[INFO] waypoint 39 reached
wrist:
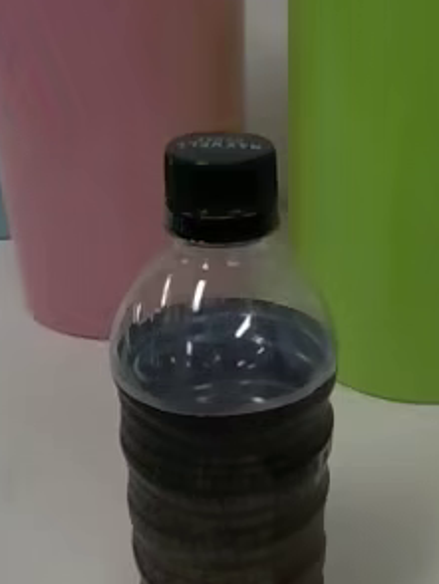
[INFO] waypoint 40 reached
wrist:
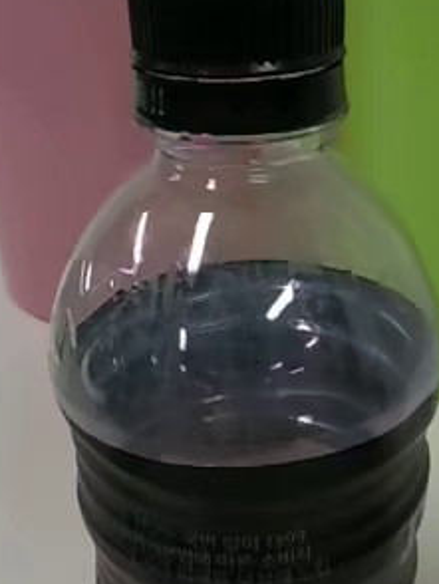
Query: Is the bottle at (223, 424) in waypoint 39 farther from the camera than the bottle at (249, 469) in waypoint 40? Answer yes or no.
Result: yes
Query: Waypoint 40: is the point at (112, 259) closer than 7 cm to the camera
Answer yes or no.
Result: no
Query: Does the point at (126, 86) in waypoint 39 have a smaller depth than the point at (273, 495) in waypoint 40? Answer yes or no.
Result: no
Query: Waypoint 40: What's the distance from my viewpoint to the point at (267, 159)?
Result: about 11.3 cm
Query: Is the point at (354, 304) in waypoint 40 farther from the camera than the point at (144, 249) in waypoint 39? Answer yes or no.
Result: no
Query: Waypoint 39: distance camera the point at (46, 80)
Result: about 42.1 cm
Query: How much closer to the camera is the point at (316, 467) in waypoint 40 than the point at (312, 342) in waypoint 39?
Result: 10.8 cm
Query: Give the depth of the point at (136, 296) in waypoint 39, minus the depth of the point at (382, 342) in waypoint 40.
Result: 10.9 cm
